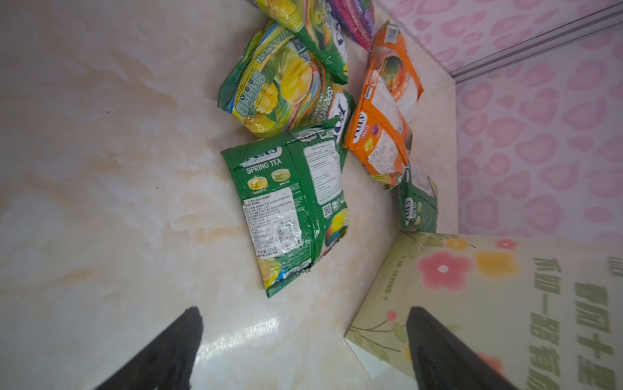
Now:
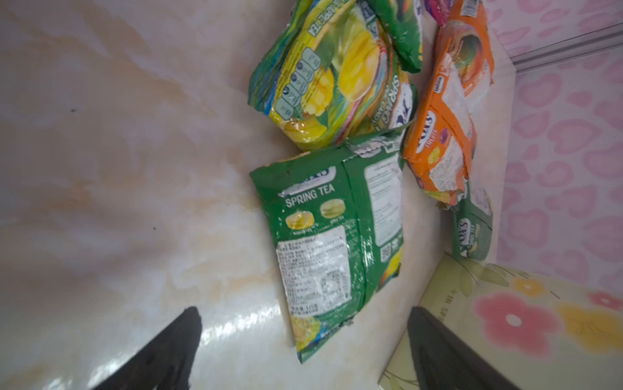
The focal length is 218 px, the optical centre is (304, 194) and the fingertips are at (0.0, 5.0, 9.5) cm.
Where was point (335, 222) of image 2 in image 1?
[283, 184]
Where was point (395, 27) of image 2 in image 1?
[320, 54]
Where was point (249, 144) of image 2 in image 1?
[222, 136]
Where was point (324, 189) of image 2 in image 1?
[274, 162]
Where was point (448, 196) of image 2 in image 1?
[389, 178]
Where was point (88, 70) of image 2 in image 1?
[116, 88]
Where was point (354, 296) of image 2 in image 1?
[305, 243]
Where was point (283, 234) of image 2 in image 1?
[246, 194]
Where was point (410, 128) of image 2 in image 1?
[347, 125]
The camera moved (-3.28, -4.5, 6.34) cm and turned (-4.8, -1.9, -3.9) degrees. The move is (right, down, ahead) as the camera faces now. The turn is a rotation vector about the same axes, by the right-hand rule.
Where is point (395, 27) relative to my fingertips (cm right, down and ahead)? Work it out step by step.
In image 1: (320, 54)
Lens distortion: small
With the camera's turn undone = (320, 54) rotated by (4.8, 1.9, 3.9) degrees = (339, 28)
Parallax in x = 339 − 395 = -56 px
Pixels from centre = 339 − 304 = 35 px
Depth = (focal length × move right − pixels from centre × move ahead) / parallax = (218 × (-3.28) − 35 × 6.34) / (-56) = (-715.04 − 221.9) / (-56) = -936.94 / (-56) = 16.7 cm
Right of the camera ≈ 7.0 cm
Down from the camera ≈ -12.0 cm
From the fingertips = (right, down, depth) − fingertips = (7.0, -12.0, 16.7) − (0.0, 5.0, 9.5) = (7.0, -17.0, 7.2) cm
Between the fingers? no
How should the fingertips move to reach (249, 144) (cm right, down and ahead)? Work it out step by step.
In image 1: (222, 136)
Lens distortion: small, but non-square pixels can throw off triangulation
Depth ≈ 14.5 cm
Right of the camera ≈ -3.7 cm
Down from the camera ≈ -3.1 cm
From the fingertips = (right, down, depth) − fingertips = (-3.7, -3.1, 14.5) − (0.0, 5.0, 9.5) = (-3.7, -8.1, 5.0) cm
Between the fingers? no
